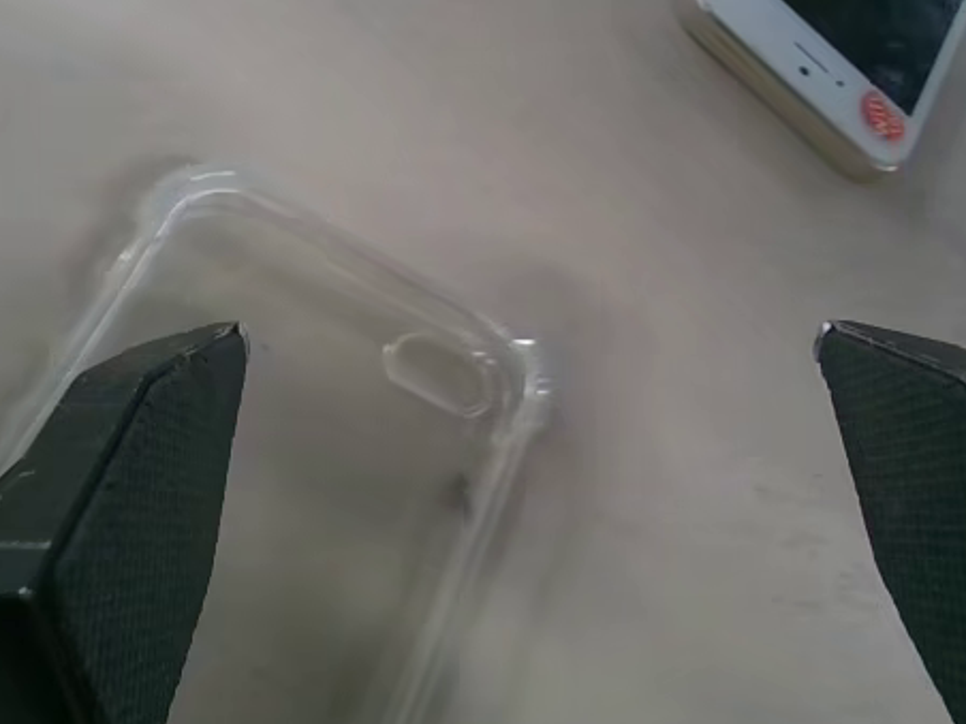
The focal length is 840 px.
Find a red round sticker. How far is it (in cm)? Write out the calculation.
Pixel: (887, 127)
Opposite edges: (864, 99), (901, 140)
Apparent span = sqrt((901 - 864)^2 + (140 - 99)^2) = 55 px
Real span: about 1.2 cm
Depth = focal length * real span / apparent span = 840 * 1.2 / 55 = 18.3 cm
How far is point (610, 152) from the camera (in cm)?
15.0
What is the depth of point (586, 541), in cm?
12.9
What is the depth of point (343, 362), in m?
0.12
